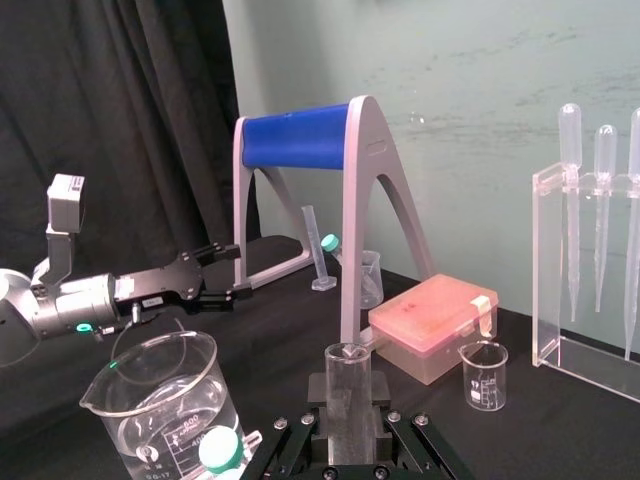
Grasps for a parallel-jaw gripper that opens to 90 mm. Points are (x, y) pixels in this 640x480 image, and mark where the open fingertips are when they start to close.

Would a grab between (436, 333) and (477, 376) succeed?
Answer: No

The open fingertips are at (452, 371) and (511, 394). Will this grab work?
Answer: Yes

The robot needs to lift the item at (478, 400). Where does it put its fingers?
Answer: [[449, 376], [521, 379]]

